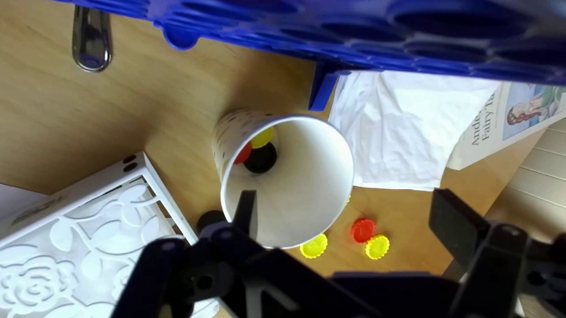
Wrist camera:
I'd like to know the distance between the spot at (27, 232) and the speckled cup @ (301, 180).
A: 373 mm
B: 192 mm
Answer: B: 192 mm
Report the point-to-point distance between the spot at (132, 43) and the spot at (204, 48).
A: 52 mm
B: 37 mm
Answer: A: 52 mm
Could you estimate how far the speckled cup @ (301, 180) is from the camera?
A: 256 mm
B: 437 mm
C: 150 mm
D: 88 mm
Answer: A: 256 mm
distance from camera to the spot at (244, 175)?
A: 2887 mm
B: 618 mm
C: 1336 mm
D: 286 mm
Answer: D: 286 mm
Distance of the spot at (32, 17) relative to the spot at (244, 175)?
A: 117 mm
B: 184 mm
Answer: B: 184 mm
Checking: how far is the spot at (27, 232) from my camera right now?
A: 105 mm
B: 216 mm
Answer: B: 216 mm
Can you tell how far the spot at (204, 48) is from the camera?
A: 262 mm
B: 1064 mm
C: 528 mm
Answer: A: 262 mm
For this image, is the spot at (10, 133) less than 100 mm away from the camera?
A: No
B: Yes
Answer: A: No
